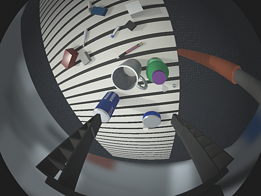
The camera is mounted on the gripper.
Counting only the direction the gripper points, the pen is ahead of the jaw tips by 18.7 centimeters.
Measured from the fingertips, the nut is 24.3 centimeters away.
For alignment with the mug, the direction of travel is left.
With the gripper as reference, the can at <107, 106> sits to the left.
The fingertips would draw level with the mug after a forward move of 20.8 centimeters.
